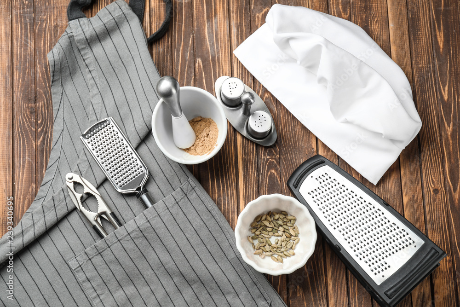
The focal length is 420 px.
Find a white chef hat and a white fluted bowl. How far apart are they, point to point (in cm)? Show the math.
White chef hat: at (334, 85), depth ≈ 58.1 cm
White fluted bowl: at (301, 223), depth ≈ 56.1 cm
Offset across the image ≈ 19.5 cm
Depth offset = 58.1 - 56.1 = 2.0 cm
Straight-line distance = sqrt(offset across the image^2 + depth offset^2) = sqrt(19.5^2 + 2.0^2) = 19.6 cm
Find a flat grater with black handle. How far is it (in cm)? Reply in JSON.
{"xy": [117, 159], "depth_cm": 56.7}
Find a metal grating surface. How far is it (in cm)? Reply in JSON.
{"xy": [359, 223], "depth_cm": 55.9}
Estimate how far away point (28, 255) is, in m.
0.550
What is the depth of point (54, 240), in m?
0.555
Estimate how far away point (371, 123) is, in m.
0.580
